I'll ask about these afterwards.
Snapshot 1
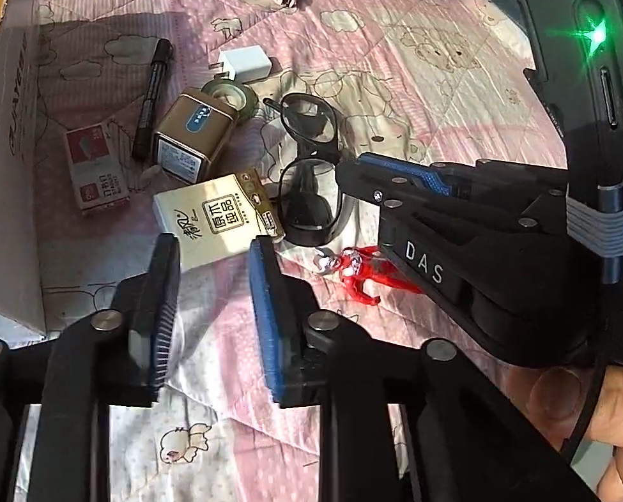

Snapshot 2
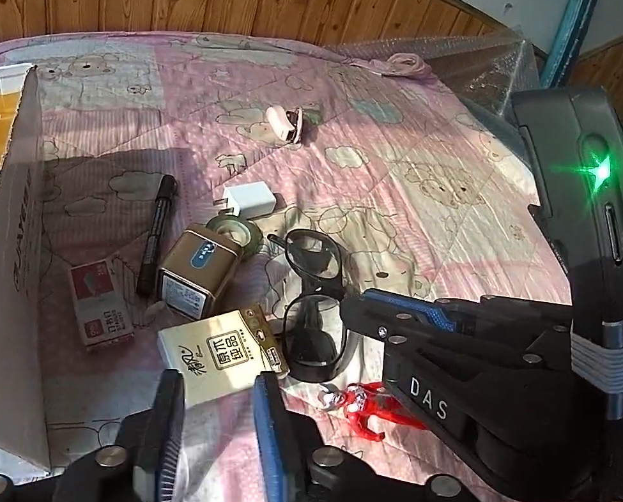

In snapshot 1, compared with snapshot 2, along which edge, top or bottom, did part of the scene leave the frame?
Top.

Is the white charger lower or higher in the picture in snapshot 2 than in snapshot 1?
Lower.

